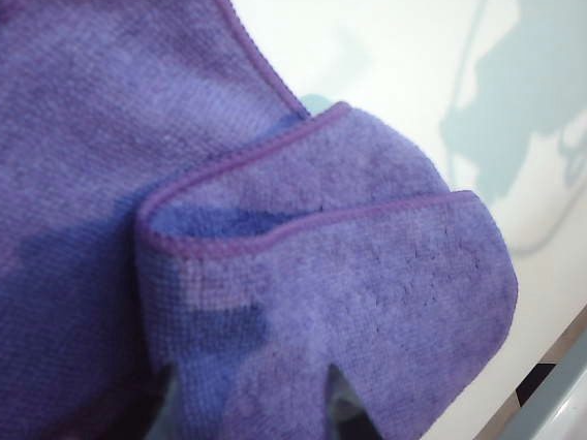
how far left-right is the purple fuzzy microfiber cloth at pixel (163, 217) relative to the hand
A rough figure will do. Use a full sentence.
The side offset from the fingertips to the purple fuzzy microfiber cloth at pixel (163, 217) works out to 1 inch left.

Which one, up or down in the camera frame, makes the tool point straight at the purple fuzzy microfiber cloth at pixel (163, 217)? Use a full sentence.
From the wrist cam's viewpoint, getting the tool on the purple fuzzy microfiber cloth at pixel (163, 217) means going up.

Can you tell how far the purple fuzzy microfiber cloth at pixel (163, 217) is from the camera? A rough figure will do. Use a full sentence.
The purple fuzzy microfiber cloth at pixel (163, 217) appears at a camera distance of 5 inches.

